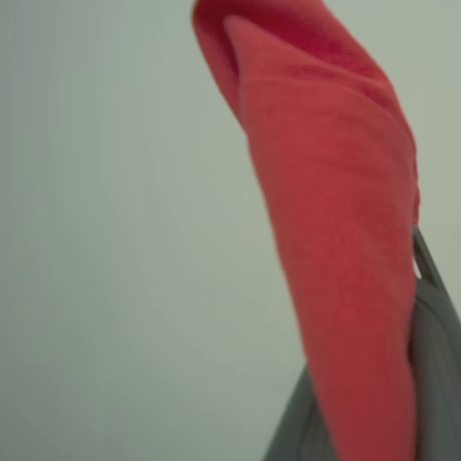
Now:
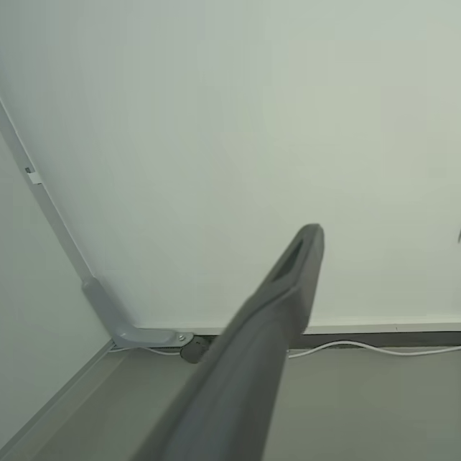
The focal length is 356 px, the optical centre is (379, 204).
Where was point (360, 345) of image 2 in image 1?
out of view
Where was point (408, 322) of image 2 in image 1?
out of view
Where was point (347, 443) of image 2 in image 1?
out of view
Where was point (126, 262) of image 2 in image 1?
out of view
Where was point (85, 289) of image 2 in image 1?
out of view
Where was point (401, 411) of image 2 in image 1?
out of view
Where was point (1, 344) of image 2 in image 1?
out of view
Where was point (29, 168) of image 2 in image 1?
out of view
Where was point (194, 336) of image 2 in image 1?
out of view
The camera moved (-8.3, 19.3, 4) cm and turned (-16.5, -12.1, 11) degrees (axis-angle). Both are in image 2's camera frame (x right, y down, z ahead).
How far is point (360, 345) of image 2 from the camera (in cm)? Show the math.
Same point in image 1: out of view, so can't triangulate
Depth by eye ≈ 77.2 cm
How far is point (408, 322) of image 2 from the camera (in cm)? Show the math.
Same point in image 1: out of view, so can't triangulate
Depth by eye ≈ 76.3 cm
